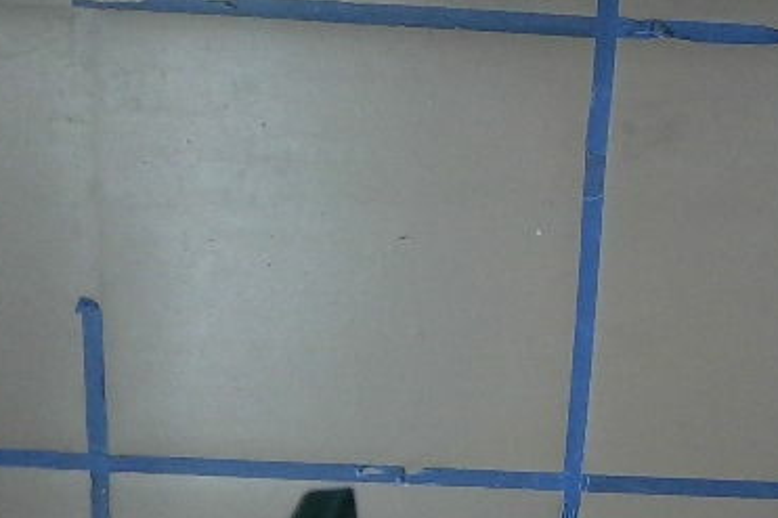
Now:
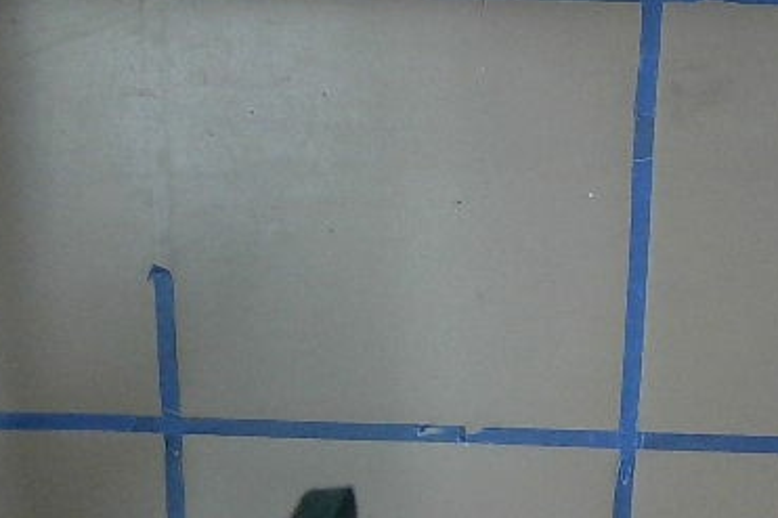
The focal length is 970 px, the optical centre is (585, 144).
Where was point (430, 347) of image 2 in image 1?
[371, 385]
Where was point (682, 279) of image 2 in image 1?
[631, 320]
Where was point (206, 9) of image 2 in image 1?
[141, 33]
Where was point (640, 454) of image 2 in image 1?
[585, 496]
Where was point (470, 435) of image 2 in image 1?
[411, 475]
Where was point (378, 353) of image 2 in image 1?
[316, 391]
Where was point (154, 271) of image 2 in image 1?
[82, 303]
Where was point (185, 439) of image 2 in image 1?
[113, 477]
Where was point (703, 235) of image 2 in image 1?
[653, 276]
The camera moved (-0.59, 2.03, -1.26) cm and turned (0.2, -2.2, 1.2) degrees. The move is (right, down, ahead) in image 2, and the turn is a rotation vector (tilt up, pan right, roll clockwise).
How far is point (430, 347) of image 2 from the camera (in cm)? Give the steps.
Match in image 1: (371, 385)
Lens distortion: small
With the camera's turn undone = (371, 385) rotated by (-0.2, 2.2, -1.2) degrees = (415, 391)
Parallax in y = 391 - 347 = 44 px
Pixels from centre = 391 - 144 = 247 px
Depth = (focal length × move down - pixels from centre × move ahead) / parallax = (970 × 2.03 - 247 × (-1.26)) / 44 = (1969.1 - (-311.22)) / 44 = 2280.32 / 44 = 51.8 cm
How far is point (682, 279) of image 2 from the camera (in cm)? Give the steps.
Match in image 1: (631, 320)
Lens distortion: small
With the camera's turn undone = (631, 320) rotated by (-0.2, 2.2, -1.2) degrees = (672, 323)
Parallax in y = 323 - 279 = 44 px
Pixels from centre = 323 - 144 = 179 px
Depth = (focal length × move down - pixels from centre × move ahead) / parallax = (970 × 2.03 - 179 × (-1.26)) / 44 = (1969.1 - (-225.54)) / 44 = 2194.64 / 44 = 49.9 cm
